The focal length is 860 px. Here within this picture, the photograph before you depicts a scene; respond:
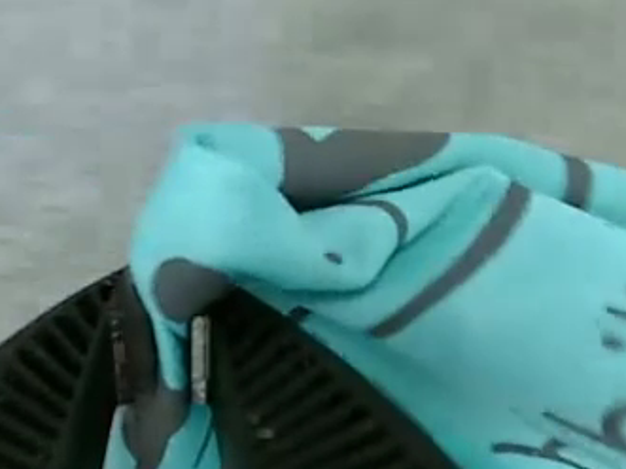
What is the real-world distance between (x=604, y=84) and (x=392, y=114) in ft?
0.229

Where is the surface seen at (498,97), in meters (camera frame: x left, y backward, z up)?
(-0.054, -0.259, 0.040)

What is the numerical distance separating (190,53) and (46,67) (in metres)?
0.038

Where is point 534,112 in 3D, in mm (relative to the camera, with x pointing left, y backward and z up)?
(-65, -264, 36)

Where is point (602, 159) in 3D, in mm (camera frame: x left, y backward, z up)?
(-87, -274, 23)

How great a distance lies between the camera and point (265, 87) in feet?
0.765

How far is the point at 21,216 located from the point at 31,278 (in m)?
0.017

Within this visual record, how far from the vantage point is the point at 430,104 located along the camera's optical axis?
0.825ft

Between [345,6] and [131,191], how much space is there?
7.8cm

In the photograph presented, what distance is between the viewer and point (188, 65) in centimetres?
22.4

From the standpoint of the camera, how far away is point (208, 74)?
0.227 metres

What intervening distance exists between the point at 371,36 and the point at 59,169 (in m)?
0.094

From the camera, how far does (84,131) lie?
218 mm

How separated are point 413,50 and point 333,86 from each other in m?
0.026

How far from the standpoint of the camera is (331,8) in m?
0.236

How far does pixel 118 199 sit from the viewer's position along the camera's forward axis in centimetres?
22.4

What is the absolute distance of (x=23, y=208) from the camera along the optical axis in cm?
21.6

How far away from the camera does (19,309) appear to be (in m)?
0.219
